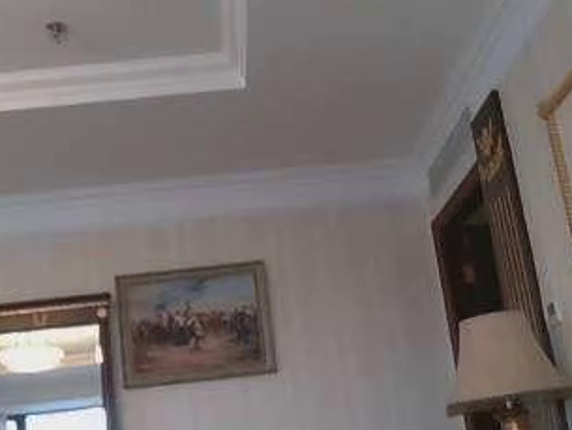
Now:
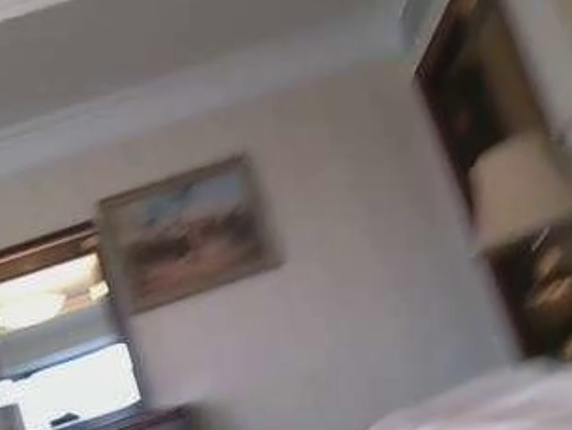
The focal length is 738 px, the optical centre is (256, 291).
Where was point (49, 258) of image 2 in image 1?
[61, 319]
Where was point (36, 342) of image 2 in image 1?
[29, 389]
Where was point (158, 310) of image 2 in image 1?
[150, 390]
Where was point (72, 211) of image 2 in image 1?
[92, 281]
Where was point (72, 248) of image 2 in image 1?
[83, 315]
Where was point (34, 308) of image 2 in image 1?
[34, 357]
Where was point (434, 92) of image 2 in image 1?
[444, 244]
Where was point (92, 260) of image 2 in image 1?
[98, 328]
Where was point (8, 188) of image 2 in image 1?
[38, 247]
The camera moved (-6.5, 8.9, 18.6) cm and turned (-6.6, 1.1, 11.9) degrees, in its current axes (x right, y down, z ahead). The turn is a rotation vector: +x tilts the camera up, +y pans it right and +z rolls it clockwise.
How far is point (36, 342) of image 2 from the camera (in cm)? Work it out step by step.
In image 1: (29, 389)
Lens distortion: small
Without the rotation = (29, 389) rotated by (6.6, -1.1, -11.9) degrees = (33, 350)
Disparity in y = 350 - 342 = 8 px, too small to triangulate
Estimated depth: about 355.0 cm
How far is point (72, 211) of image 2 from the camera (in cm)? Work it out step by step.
In image 1: (92, 281)
Lens distortion: small
Without the rotation = (92, 281) rotated by (6.6, -1.1, -11.9) degrees = (69, 232)
Disparity in y = 232 - 211 = 21 px
Pixels from centre = 232 - 291 = -59 px
Depth = (focal length * move down - pixels from centre * move ahead) / disparity = (738 * 8.9 - (-59) * 18.6) / 21 = (6568.2 - (-1097.4)) / 21 = 7665.6 / 21 = 365.0 cm
